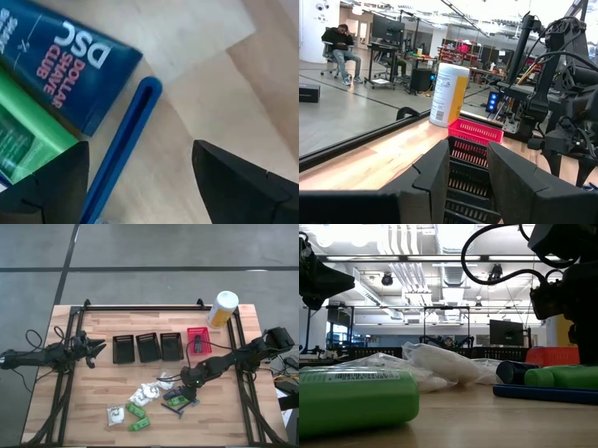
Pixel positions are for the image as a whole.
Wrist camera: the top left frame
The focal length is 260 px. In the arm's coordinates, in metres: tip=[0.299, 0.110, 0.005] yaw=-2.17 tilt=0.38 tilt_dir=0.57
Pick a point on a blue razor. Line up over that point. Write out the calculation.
Blue razor: pixel (116, 160)
Going straight down, the gripper lands at: (152, 147)
Error right in the picture: about -0.014 m
Error up in the picture: about -0.005 m
Picture right, in the arm's axes = (cos(yaw), sin(yaw)) = (cos(-2.17), sin(-2.17)) = (-0.564, -0.826)
Picture up, in the arm's axes = (-sin(yaw), cos(yaw)) = (0.826, -0.564)
Move = error right * picture right + error up * picture up = -0.014 * (-0.564, -0.826) + (-0.005) * (0.826, -0.564) = (0.004, 0.014) m
Goal = tip + move = (0.299, 0.110) + (0.004, 0.014) = (0.303, 0.124) m
Length of the move = sqrt(0.004^2 + 0.014^2) = 0.015 m
Lined up to begin with (within 0.02 m)? 0.015 < 0.02, so yes
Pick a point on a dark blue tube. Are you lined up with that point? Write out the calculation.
Dark blue tube: pixel (28, 49)
Going straight down, the gripper lands at: (152, 147)
Error right in the picture: about -0.048 m
Error up in the picture: about 0.044 m
Picture right, in the arm's axes = (cos(yaw), sin(yaw)) = (cos(-2.17), sin(-2.17)) = (-0.564, -0.826)
Picture up, in the arm's axes = (-sin(yaw), cos(yaw)) = (0.826, -0.564)
Move = error right * picture right + error up * picture up = -0.048 * (-0.564, -0.826) + 0.044 * (0.826, -0.564) = (0.063, 0.015) m
Goal = tip + move = (0.299, 0.110) + (0.063, 0.015) = (0.362, 0.125) m
Length of the move = sqrt(0.063^2 + 0.015^2) = 0.065 m
Lined up (within 0.02 m)? 0.065 >= 0.02, so no
